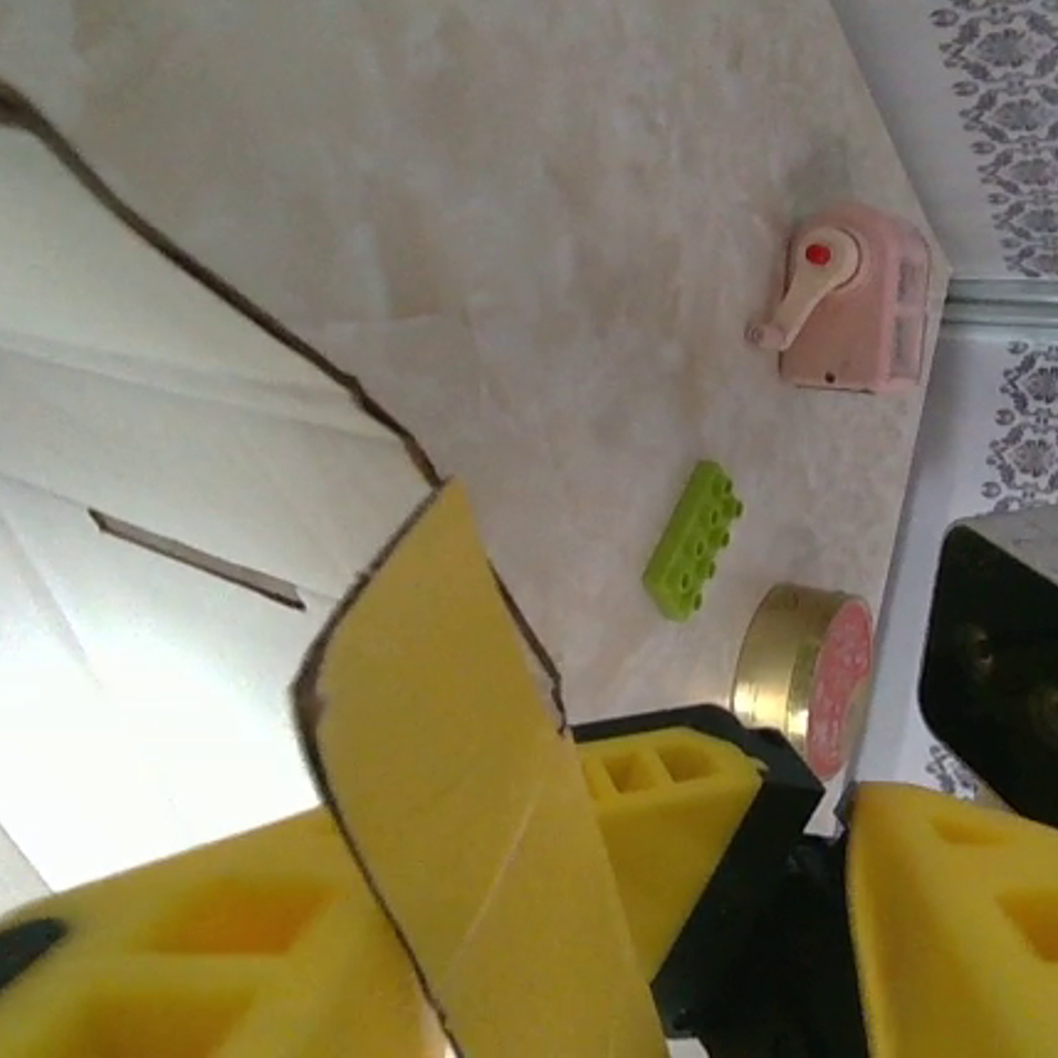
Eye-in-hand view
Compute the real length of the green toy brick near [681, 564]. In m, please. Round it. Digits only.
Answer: 0.06
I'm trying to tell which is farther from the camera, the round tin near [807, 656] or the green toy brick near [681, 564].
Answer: round tin
